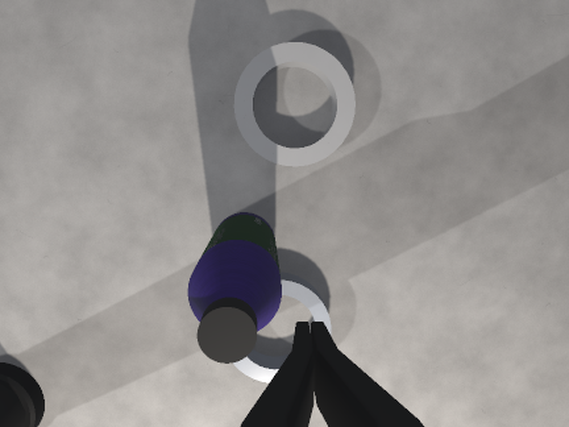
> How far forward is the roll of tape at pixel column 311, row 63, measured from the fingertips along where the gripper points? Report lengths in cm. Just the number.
23.7
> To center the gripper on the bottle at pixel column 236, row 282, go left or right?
left
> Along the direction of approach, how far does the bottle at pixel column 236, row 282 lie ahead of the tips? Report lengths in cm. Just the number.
9.8
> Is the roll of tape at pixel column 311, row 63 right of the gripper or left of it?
right
